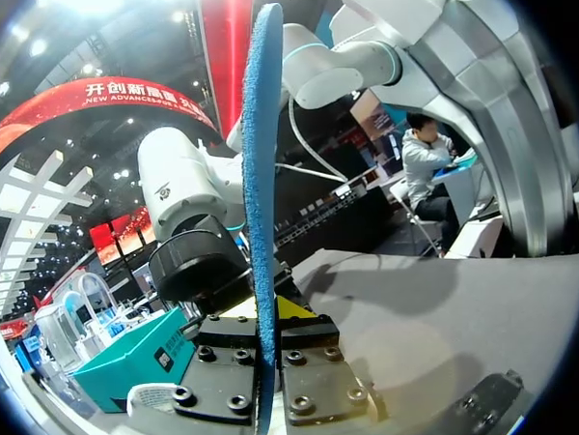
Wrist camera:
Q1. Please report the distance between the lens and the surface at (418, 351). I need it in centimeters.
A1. 16.7 centimeters, roughly.

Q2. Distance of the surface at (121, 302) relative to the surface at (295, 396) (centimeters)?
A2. 646.8 centimeters or so.

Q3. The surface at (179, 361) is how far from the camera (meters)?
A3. Estimated at 0.378 meters.

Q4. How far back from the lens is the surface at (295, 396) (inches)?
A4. Close to 1.7 inches.

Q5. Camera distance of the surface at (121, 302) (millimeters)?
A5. Approximately 3884 millimeters.

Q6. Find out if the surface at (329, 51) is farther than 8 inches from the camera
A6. Yes

